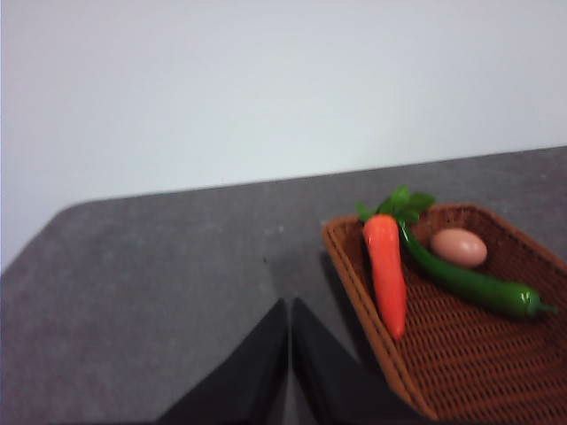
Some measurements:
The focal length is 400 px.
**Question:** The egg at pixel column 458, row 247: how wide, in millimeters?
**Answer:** 41 mm or so.

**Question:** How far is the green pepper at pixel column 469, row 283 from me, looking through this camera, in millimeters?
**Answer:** Looks like 384 mm.

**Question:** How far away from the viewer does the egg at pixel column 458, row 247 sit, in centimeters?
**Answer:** It's 42.9 cm away.

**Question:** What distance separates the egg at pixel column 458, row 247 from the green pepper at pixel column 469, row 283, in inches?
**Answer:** Best guess: 2.2 in.

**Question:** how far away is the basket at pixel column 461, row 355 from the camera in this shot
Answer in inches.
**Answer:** The depth is 13.4 in.

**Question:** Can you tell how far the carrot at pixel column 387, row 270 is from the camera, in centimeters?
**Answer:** It's 38.9 cm away.

